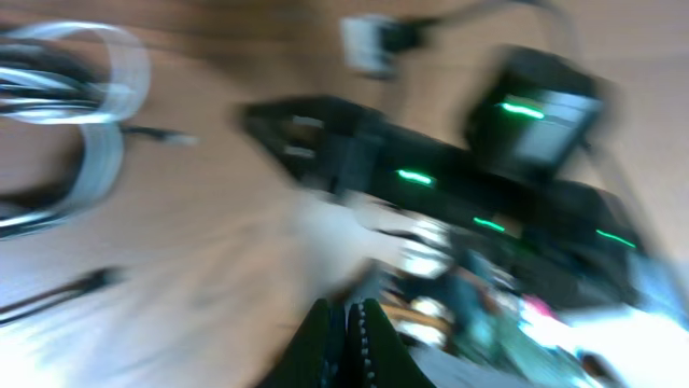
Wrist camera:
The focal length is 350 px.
(1) In the actual world, the surface at (x=549, y=238) is how far from the surface at (x=620, y=307)? Tell me briefly.
Solution: Somewhere around 5.1 centimeters.
(2) Looking at this photo, would you say the surface at (x=210, y=229) is nearer to the camera than the surface at (x=620, y=307)?
Solution: Nope
(3) in the picture how much farther away the surface at (x=405, y=104) is than the surface at (x=549, y=238)
Tell me briefly.
Solution: 42.2 centimeters more distance.
